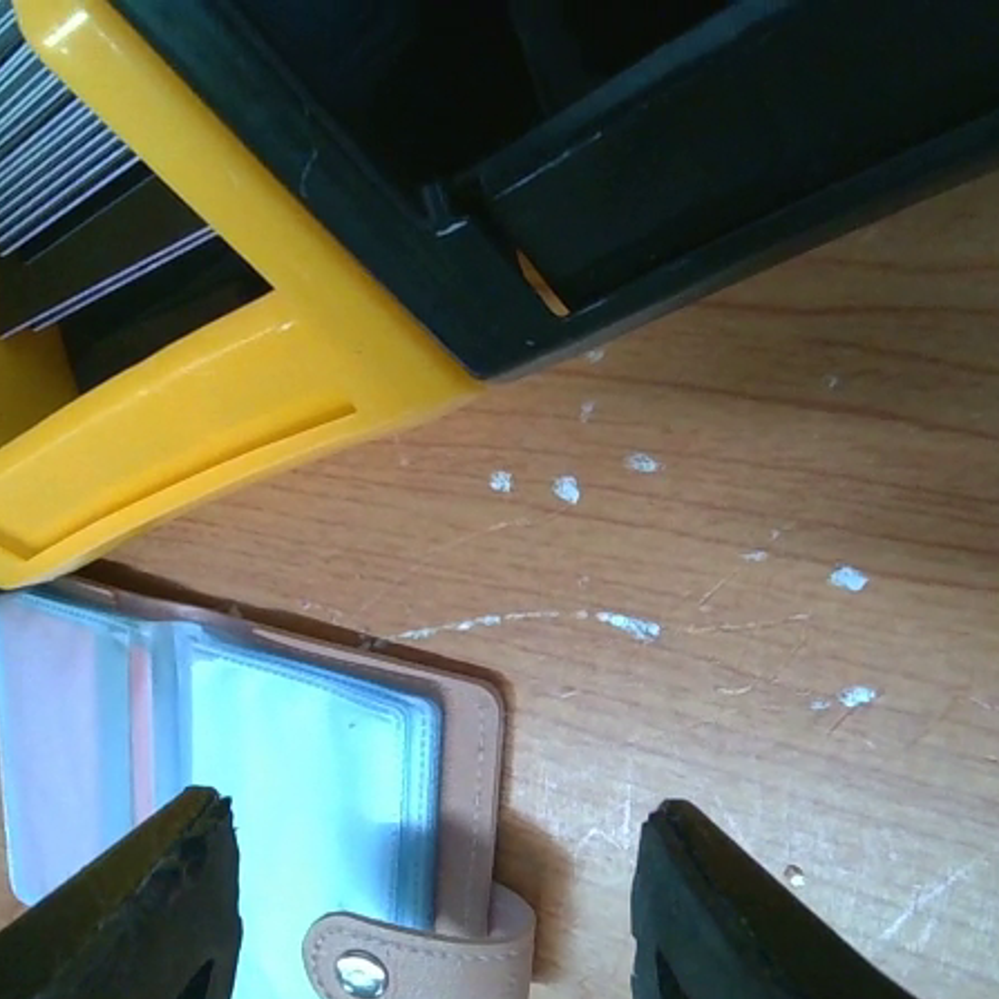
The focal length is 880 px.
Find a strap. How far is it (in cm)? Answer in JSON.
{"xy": [445, 988], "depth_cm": 15.3}
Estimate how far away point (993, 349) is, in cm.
11.2
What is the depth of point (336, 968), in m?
0.16
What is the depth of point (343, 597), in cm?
17.7
